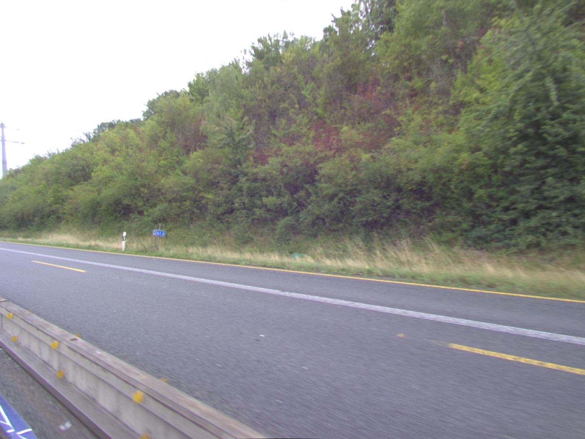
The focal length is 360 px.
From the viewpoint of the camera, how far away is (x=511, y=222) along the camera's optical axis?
10538 mm

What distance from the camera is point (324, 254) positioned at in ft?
42.0

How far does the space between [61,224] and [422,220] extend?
3598cm

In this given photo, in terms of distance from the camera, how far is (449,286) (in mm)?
8166

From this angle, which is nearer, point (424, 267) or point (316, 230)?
point (424, 267)

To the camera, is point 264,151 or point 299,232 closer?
point 299,232

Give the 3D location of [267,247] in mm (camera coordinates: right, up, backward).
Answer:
(-1074, -1174, -15845)

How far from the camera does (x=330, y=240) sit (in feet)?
47.1

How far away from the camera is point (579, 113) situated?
9.66 meters

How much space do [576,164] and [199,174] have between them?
55.1 feet

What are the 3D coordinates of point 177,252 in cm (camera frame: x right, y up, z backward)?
(-530, -146, -1665)

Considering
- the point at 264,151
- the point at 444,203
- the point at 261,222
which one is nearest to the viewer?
the point at 444,203

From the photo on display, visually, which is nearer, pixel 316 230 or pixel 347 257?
pixel 347 257

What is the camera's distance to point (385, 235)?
42.7 ft

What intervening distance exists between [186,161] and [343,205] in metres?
13.3

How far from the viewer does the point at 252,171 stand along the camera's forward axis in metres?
17.4

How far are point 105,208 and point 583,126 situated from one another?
88.5ft

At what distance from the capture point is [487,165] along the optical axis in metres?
11.7

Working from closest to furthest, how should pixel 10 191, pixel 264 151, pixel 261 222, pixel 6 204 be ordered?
pixel 261 222 < pixel 264 151 < pixel 6 204 < pixel 10 191

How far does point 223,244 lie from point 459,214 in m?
10.6

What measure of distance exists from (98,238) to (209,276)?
792 inches

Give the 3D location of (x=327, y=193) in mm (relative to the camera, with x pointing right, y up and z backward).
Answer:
(1362, 978, -14180)

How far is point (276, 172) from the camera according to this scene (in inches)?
680
